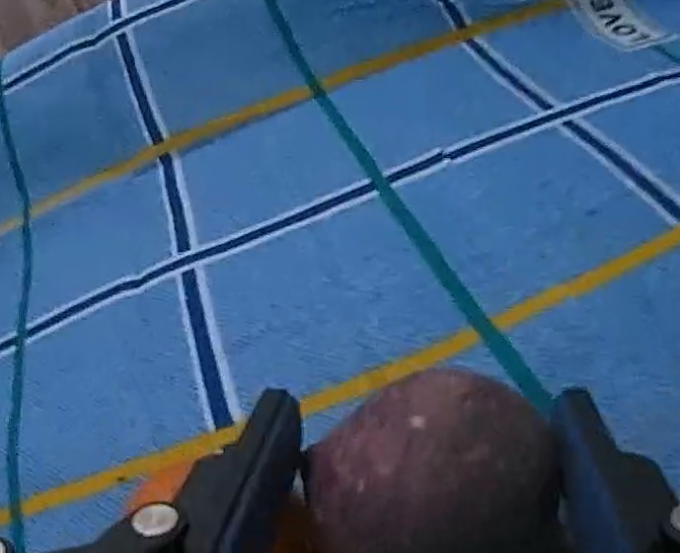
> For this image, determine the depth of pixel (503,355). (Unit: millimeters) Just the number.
158
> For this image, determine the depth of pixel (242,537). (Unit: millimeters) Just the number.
82
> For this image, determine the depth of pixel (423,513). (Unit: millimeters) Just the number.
94
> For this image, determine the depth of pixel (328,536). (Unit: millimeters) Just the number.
105
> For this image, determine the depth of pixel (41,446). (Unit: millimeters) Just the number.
178
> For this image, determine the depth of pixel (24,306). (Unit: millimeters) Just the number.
232
